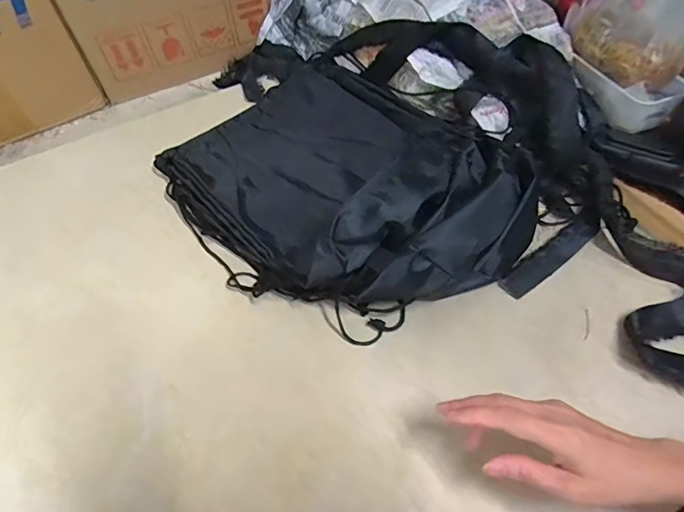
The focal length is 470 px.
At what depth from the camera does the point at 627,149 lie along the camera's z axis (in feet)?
1.917

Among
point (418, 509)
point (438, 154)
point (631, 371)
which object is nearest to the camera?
point (418, 509)

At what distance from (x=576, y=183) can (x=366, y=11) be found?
38.1cm

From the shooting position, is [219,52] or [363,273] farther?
[219,52]

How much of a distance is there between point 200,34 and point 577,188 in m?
0.625

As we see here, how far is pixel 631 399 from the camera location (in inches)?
17.14

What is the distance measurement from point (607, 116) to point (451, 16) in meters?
0.242

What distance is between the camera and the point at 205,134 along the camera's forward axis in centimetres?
68.1

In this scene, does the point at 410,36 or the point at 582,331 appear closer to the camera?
the point at 582,331

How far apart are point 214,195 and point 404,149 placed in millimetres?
256

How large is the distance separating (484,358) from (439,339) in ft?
0.160

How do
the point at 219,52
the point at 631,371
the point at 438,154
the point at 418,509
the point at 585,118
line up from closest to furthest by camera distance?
the point at 418,509 → the point at 631,371 → the point at 438,154 → the point at 585,118 → the point at 219,52

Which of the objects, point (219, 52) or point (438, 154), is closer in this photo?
point (438, 154)

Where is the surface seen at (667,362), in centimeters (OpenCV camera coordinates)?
(30.8, 10.1, 44.1)

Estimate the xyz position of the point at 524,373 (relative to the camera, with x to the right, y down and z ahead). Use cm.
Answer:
(18.1, 11.7, 46.3)

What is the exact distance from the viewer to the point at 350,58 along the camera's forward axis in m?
0.699

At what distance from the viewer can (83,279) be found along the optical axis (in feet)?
1.817

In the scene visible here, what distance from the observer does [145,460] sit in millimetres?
426

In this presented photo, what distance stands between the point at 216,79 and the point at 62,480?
2.097 ft

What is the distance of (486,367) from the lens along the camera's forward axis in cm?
47.0

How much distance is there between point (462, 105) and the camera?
25.13 inches

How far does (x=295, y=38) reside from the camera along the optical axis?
2.591 feet

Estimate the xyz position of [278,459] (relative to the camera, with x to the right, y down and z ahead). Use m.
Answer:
(-0.057, 0.184, 0.420)
